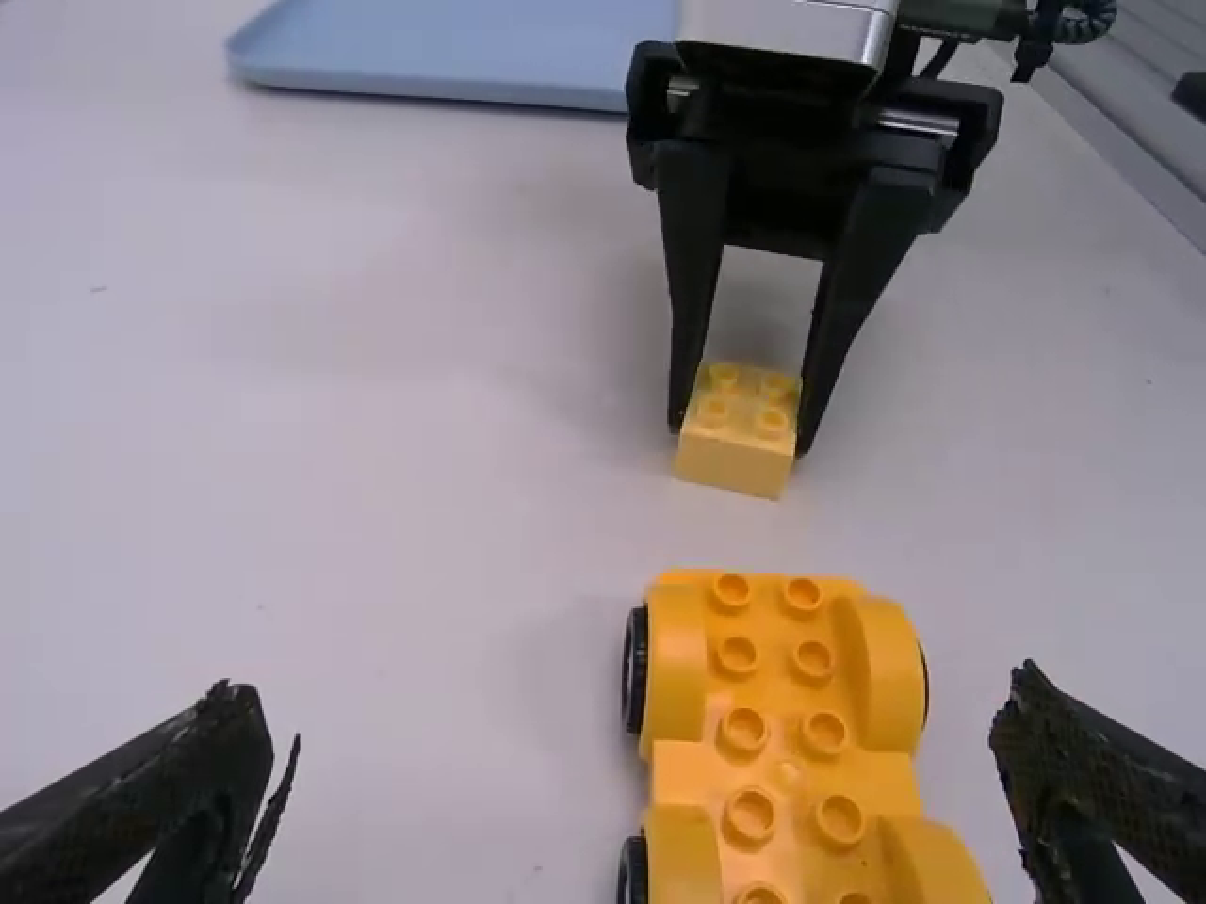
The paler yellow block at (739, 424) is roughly 3.2 centimetres across.
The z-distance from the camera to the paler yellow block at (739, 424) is 21.2 centimetres.
